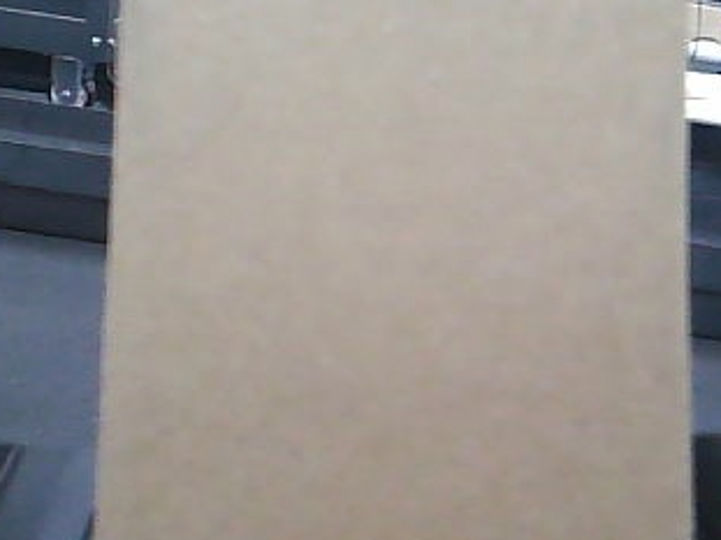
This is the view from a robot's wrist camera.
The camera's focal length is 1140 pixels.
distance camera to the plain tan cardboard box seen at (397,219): 9.7 centimeters.
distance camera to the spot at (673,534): 9.5 centimeters.
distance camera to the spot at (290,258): 9.7 centimeters.
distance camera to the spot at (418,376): 9.6 centimeters.
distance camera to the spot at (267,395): 9.6 centimeters.
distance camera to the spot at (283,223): 9.7 centimeters.
